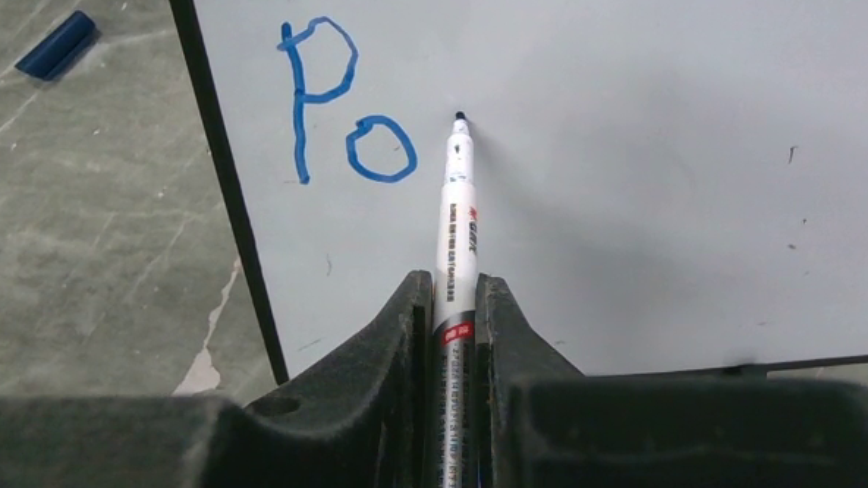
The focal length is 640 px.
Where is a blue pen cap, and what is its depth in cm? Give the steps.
Position in the image: (47, 60)
Endpoints: (31, 75), (92, 20)
Size in pixels = sqrt((92 - 31)^2 + (75 - 20)^2) = 82 px
Real size: about 4.0 cm
Depth = focal length * real size / size in pixels = 640 * 4.0 / 82 = 31.2 cm
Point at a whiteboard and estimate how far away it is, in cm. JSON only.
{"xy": [769, 90], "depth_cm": 20.3}
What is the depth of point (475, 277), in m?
0.15
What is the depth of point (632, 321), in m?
0.27
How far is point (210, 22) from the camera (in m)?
0.17
